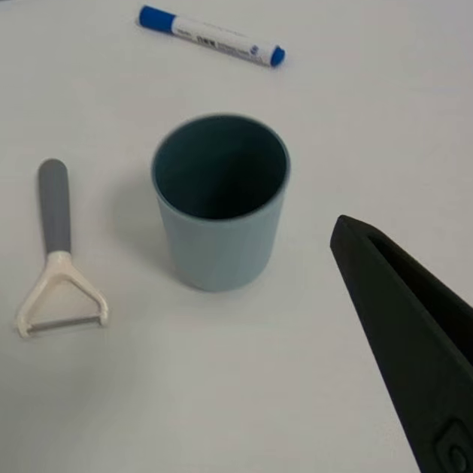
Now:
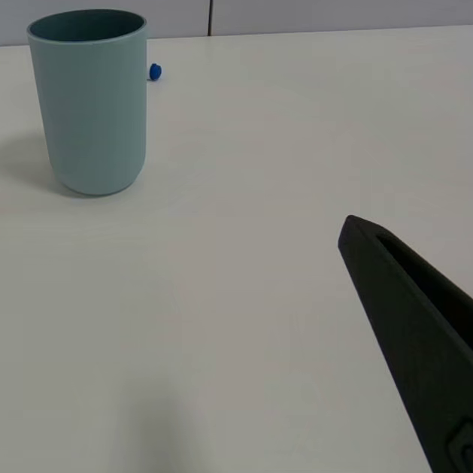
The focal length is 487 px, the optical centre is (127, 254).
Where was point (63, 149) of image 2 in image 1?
[188, 268]
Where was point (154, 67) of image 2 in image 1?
[278, 54]
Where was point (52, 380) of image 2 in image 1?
out of view
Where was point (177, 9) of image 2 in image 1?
out of view
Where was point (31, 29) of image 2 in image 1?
[155, 170]
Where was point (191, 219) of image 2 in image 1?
[317, 336]
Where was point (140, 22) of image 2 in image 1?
[282, 157]
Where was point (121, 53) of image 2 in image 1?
[260, 223]
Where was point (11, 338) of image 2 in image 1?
out of view
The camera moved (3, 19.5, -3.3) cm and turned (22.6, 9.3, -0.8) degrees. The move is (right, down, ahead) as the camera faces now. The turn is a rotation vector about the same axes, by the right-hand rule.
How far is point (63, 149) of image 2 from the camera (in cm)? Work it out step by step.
In image 1: (188, 268)
Lens distortion: small
Corrected for the turn = (188, 268) rotated by (-22.6, -9.3, 0.8) degrees = (108, 473)
Shift in y = 473 - 149 = 324 px
Pixels from centre = 473 - 254 = 219 px
Depth = (focal length * move down - pixels from centre * move ahead) / shift = (487 * 19.5 - 219 * (-3.3)) / 324 = (9496.5 - (-722.7)) / 324 = 10219.2 / 324 = 31.5 cm
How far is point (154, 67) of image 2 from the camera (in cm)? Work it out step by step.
In image 1: (278, 54)
Lens distortion: small
Corrected for the turn = (278, 54) rotated by (-22.6, -9.3, 0.8) degrees = (187, 261)
Shift in y = 261 - 67 = 194 px
Pixels from centre = 261 - 254 = 7 px
Depth = (focal length * move down - pixels from centre * move ahead) / shift = (487 * 19.5 - 7 * (-3.3)) / 194 = (9496.5 - (-23.1)) / 194 = 9519.6 / 194 = 49.1 cm
